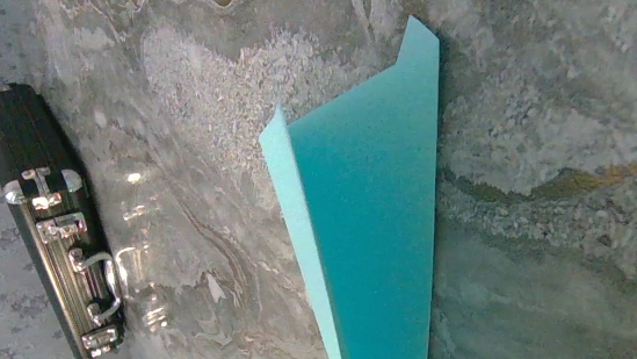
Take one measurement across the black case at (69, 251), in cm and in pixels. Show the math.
Physical size ≈ 33.6 cm
Endpoints: (6, 86), (107, 349)
Size in pixels = √((107 − 6)² + (349 − 86)²) = 282 px
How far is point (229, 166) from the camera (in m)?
0.189
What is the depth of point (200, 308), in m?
0.299
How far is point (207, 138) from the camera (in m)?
0.198
